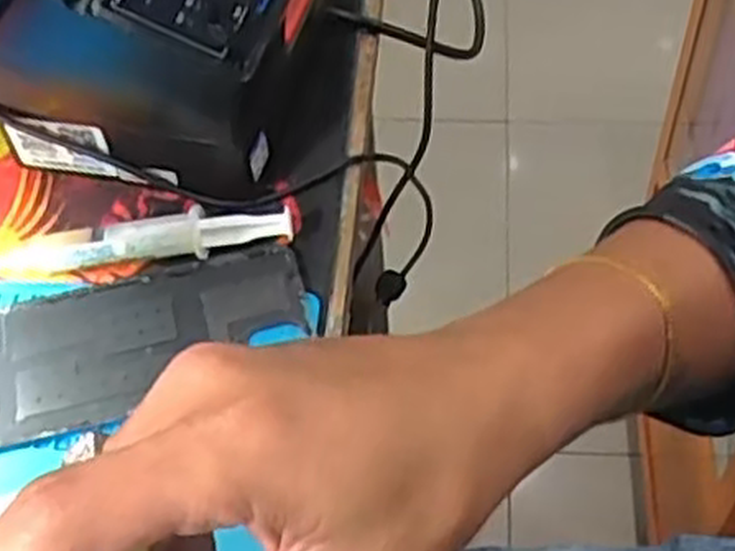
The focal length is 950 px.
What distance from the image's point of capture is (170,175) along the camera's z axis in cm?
46.7

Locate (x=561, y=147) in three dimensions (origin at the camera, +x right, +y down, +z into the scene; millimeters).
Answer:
(289, -190, 1412)

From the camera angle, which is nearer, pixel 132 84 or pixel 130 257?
pixel 130 257

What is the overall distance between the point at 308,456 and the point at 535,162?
1229mm

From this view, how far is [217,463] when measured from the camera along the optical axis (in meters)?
0.204

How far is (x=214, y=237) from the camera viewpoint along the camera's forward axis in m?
0.443

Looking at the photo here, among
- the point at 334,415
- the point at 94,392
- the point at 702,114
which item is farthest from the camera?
the point at 702,114

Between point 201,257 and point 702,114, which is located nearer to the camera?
point 201,257

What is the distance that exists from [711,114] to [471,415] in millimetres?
778

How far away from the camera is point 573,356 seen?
269 mm

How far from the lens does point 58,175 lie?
0.484 metres

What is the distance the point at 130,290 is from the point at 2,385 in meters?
0.068

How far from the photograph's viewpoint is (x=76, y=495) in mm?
198

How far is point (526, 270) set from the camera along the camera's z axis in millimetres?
1346

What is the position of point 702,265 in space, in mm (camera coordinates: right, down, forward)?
(114, -3, 317)

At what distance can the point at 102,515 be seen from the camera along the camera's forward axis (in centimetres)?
19.8

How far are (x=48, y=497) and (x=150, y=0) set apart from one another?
274 mm

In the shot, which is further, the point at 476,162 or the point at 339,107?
the point at 476,162

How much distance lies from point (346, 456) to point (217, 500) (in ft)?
0.100

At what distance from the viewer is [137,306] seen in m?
0.433

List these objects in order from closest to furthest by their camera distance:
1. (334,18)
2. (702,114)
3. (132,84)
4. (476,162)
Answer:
(132,84) < (334,18) < (702,114) < (476,162)

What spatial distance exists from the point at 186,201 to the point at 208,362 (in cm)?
25.8

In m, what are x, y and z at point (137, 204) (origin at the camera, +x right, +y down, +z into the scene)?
(-0.112, -0.034, 0.476)
